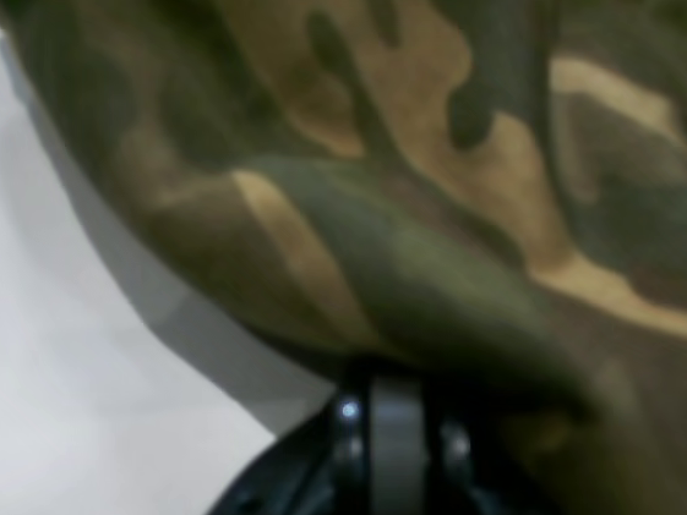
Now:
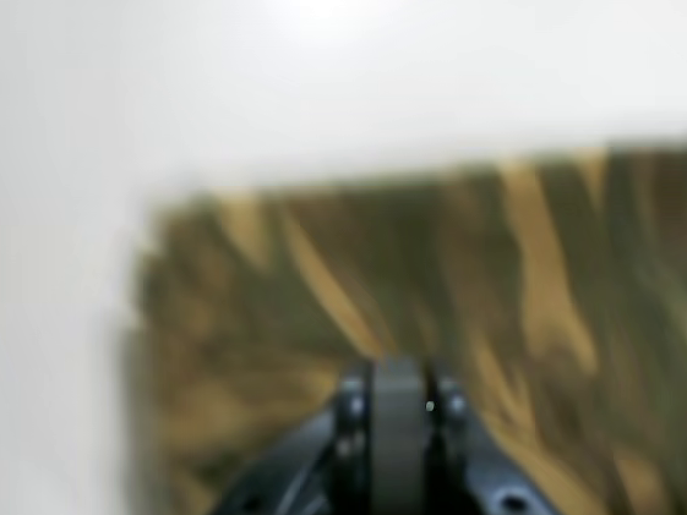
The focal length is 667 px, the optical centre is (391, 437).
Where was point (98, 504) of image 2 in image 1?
[11, 379]
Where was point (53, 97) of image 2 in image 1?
out of view
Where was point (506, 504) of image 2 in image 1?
on the gripper
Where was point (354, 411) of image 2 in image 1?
on the gripper
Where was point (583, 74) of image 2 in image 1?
out of view
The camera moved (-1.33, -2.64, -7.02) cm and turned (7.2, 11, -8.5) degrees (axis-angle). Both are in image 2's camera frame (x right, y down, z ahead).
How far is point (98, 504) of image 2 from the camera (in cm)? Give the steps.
Match in image 1: (11, 379)
Lens distortion: small
With the camera's turn undone = (11, 379) rotated by (-7.2, -11, 8.5) degrees = (-168, 387)
Shift in x = -168 - 98 = -266 px
Pixels from centre = -168 - 391 = -559 px
Depth = (focal length · move right - pixels from centre · move ahead) / shift = (667 · (-1.33) - (-559) · (-7.02)) / (-266) = (-887.11 - 3924.18) / (-266) = -4811.29 / (-266) = 18.1 cm
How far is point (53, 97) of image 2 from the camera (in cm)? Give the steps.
Match in image 1: out of view, so can't triangulate
Depth ≈ 21.0 cm
